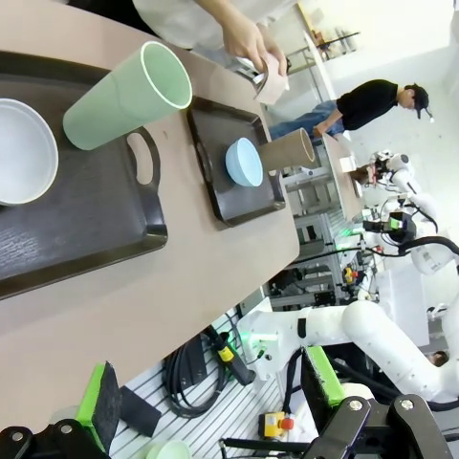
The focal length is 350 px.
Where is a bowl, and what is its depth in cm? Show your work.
Location: (243, 163)
Endpoints: (236, 141), (250, 186)
Apparent span = sqrt((250 - 236)**2 + (186 - 141)**2) = 47 px
Real span ~ 11.3 cm
Depth = focal length * real span / apparent span = 350 * 11.3 / 47 = 84.1 cm
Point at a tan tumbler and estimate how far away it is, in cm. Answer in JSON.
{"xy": [292, 150], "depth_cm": 91.9}
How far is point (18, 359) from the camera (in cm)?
34.5
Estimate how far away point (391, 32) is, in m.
3.672
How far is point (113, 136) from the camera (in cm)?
44.3
